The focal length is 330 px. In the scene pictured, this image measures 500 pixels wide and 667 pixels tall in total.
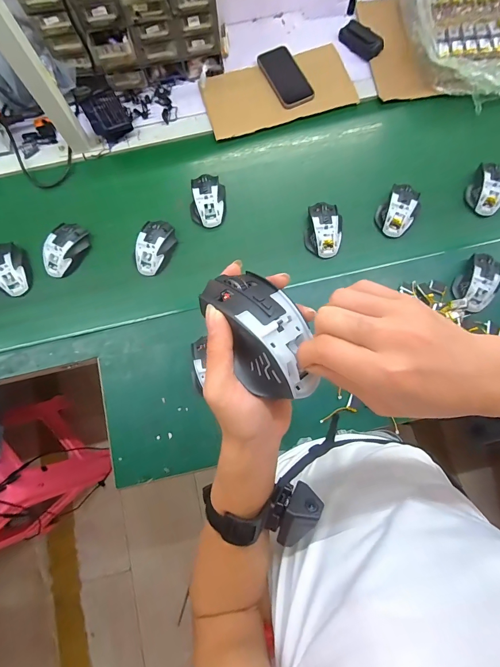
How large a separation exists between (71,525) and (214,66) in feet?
5.351

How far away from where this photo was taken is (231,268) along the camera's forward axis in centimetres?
28.9

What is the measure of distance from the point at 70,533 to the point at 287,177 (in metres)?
1.518

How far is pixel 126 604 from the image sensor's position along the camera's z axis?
1293 mm

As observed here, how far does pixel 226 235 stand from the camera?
2.633 ft

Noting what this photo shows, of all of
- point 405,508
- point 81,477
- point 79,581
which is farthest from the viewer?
point 79,581

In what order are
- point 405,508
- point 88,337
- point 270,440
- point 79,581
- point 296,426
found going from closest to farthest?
1. point 270,440
2. point 405,508
3. point 296,426
4. point 88,337
5. point 79,581

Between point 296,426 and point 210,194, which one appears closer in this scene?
point 296,426

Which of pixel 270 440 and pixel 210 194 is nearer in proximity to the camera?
pixel 270 440

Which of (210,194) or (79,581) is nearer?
(210,194)

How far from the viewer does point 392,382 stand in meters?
0.188

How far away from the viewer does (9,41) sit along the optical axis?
51.7cm

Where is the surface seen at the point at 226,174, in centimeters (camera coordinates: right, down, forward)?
(-5.4, -36.3, 74.8)

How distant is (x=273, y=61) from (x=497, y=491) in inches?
64.41

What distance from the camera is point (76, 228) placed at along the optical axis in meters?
0.694

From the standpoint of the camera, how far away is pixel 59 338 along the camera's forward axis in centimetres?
65.3

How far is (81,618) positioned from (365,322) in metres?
1.712

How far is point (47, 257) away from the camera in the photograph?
2.190 feet

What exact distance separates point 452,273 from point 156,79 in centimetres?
80.2

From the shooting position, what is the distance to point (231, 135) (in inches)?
29.49

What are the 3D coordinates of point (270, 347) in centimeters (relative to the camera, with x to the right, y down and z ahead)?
(1.5, 1.0, 23.2)

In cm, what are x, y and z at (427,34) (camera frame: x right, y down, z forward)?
(38.3, -64.5, 70.6)

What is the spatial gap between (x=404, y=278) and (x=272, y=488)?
1.755ft
